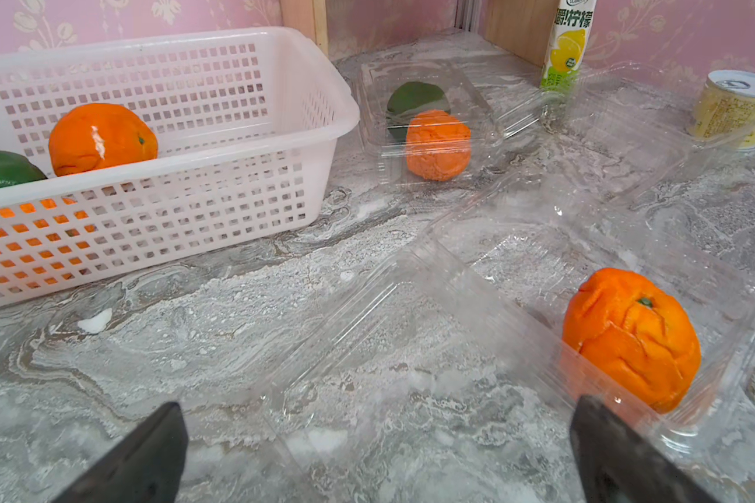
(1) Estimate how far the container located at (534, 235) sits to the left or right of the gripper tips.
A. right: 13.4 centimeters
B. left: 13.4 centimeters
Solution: A
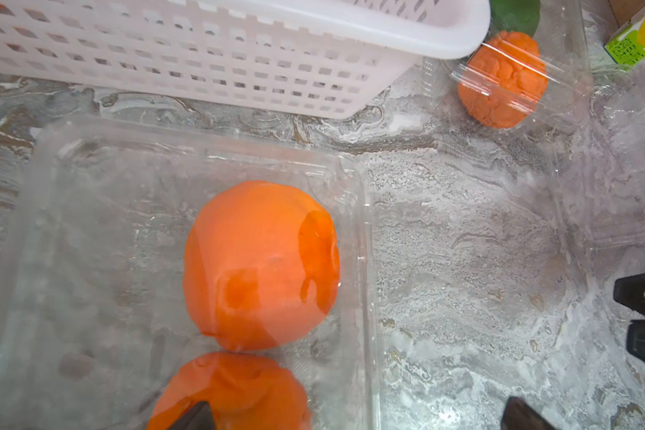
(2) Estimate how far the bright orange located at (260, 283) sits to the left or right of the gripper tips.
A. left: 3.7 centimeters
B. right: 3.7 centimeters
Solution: A
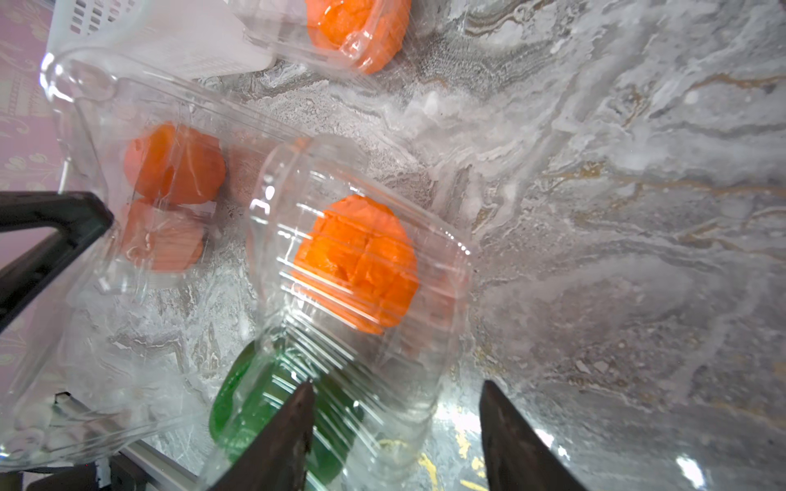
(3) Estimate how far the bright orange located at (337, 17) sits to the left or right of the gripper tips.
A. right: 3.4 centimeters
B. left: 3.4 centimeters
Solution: B
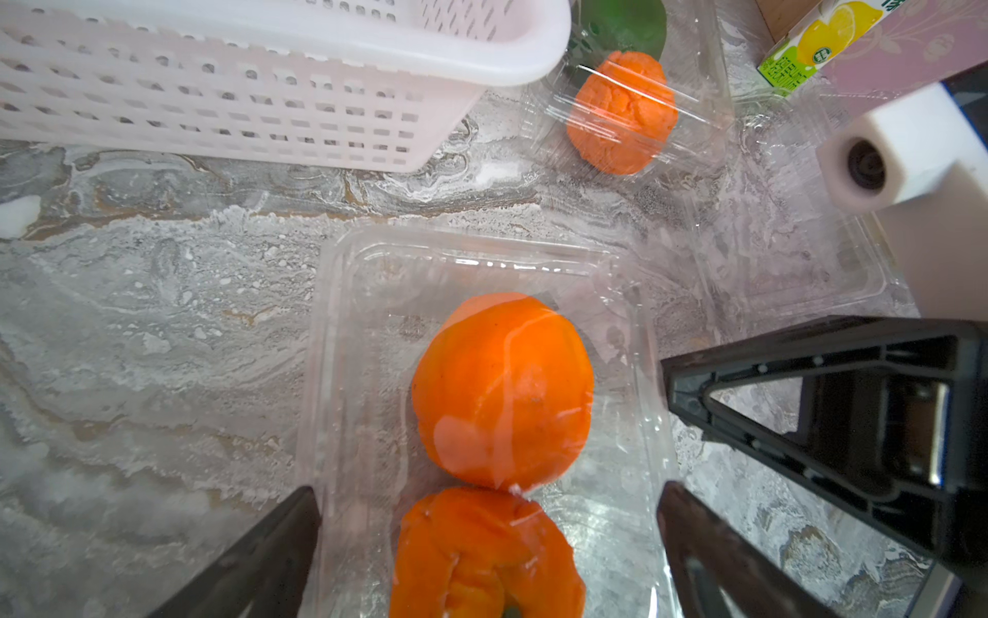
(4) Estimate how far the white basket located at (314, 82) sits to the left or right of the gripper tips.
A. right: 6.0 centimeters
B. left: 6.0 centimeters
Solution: B
